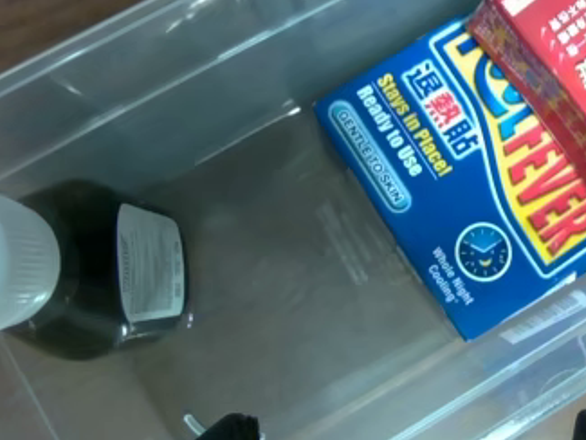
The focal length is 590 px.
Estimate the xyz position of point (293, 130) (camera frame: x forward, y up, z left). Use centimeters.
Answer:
(24.2, 3.6, -0.1)

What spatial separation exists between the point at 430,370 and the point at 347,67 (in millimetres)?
121

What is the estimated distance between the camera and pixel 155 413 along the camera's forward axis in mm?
236

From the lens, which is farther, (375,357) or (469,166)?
(375,357)

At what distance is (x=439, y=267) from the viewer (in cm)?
20.0

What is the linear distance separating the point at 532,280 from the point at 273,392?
0.109 m

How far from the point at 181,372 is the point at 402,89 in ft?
0.450

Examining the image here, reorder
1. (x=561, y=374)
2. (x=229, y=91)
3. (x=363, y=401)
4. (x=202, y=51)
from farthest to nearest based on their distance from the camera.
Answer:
(x=363, y=401), (x=229, y=91), (x=202, y=51), (x=561, y=374)

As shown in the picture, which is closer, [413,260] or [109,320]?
[109,320]

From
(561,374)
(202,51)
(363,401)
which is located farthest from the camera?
(363,401)

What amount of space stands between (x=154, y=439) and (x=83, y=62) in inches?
5.85

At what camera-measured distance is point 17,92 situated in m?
0.147

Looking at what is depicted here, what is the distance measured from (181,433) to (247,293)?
0.194 ft

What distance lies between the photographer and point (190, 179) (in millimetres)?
244

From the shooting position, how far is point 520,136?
7.96 inches

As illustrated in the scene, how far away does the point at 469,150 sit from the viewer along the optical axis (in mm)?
203

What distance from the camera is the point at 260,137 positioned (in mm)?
243

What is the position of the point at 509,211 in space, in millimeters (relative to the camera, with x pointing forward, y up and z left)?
(200, 3, -77)

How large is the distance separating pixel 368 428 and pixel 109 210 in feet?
0.401

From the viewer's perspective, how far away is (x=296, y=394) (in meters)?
0.231

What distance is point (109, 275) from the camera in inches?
6.62

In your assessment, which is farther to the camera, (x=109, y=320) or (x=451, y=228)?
(x=451, y=228)

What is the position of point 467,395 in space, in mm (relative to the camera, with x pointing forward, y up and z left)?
(167, -53, -52)
